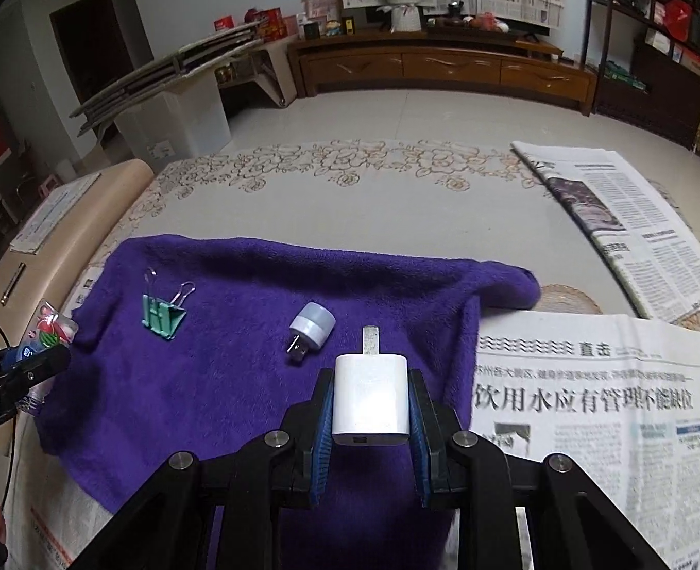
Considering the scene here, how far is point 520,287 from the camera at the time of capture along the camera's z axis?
0.567 ft

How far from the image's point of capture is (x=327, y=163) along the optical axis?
0.341 meters

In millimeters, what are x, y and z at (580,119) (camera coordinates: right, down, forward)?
(1263, -950, 1251)

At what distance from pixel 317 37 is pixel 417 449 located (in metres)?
2.036

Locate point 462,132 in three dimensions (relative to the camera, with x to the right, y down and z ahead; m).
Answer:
(0.471, -0.657, 1.188)

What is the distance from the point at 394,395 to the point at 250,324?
0.471 ft

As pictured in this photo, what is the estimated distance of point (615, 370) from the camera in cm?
14.4

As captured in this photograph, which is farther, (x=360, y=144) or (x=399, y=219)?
(x=360, y=144)

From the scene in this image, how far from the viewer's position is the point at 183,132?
115.8 centimetres

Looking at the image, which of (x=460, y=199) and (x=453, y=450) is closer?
(x=453, y=450)

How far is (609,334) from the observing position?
160 millimetres

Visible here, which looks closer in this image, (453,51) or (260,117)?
(453,51)

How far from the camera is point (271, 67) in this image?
58.85 inches

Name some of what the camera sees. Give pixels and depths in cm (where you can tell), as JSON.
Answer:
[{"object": "USB light", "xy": [310, 328], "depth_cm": 17.9}, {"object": "binder clip", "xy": [162, 312], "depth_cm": 21.3}, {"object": "bottle", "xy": [53, 333]}, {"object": "white USB charger", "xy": [371, 397], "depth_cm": 9.6}]

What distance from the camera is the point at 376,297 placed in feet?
0.657

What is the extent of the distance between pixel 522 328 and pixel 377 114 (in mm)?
1475

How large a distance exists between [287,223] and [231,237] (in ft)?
0.190

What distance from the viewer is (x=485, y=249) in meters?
0.229
